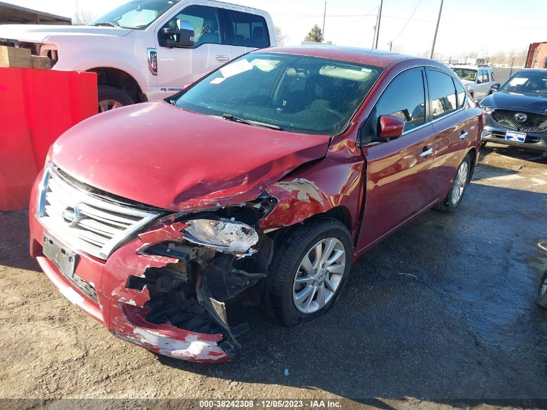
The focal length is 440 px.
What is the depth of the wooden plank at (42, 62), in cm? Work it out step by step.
Opposite edges: (31, 61), (51, 63)
Physical span ≈ 19.1 cm
Apparent span = √((51 − 31)² + (63 − 61)²) = 20 px
Distance from the camera = focal length × physical span ÷ apparent span = 440 × 19.1 ÷ 20 = 420.2 cm
